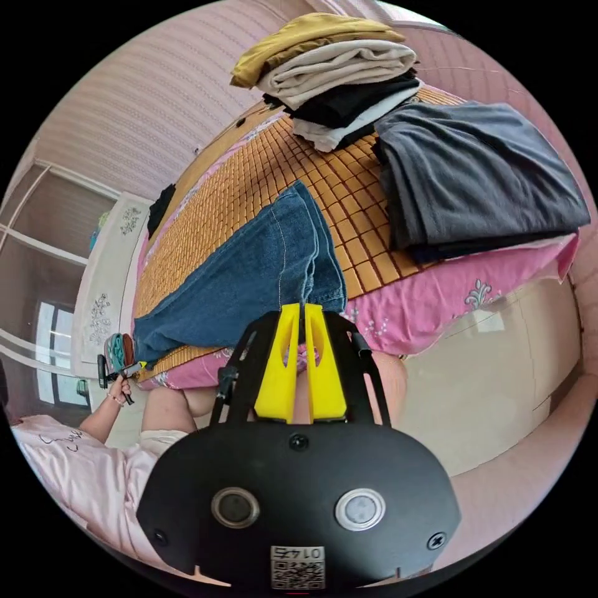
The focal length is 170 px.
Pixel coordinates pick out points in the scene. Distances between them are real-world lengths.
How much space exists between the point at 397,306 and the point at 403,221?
0.103m

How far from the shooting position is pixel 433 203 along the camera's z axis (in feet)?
0.443

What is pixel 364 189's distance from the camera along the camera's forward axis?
0.792 ft

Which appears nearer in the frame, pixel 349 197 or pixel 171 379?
pixel 349 197

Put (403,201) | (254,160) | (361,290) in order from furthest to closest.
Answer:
1. (254,160)
2. (361,290)
3. (403,201)

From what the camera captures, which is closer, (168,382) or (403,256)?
(403,256)

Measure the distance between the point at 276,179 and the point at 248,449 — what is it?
1.596ft

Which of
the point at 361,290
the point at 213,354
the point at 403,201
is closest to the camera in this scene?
the point at 403,201

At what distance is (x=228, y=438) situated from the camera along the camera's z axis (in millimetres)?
43

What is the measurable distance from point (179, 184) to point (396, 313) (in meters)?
2.001

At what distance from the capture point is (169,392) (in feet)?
1.754

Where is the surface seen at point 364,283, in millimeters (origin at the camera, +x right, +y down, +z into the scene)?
(84, -29, 221)

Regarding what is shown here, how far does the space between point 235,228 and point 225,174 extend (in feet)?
1.356

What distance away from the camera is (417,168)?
0.426ft

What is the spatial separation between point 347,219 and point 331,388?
0.255 metres

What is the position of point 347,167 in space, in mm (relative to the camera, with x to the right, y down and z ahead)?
(90, -265, 270)

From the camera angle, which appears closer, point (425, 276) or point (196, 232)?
point (425, 276)

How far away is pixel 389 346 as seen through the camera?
221mm

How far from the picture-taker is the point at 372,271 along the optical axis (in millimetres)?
217

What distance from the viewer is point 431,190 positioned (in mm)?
131

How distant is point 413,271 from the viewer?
188 mm

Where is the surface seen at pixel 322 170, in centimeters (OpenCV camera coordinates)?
(4.5, -27.8, 29.8)

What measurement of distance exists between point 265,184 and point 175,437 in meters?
0.729
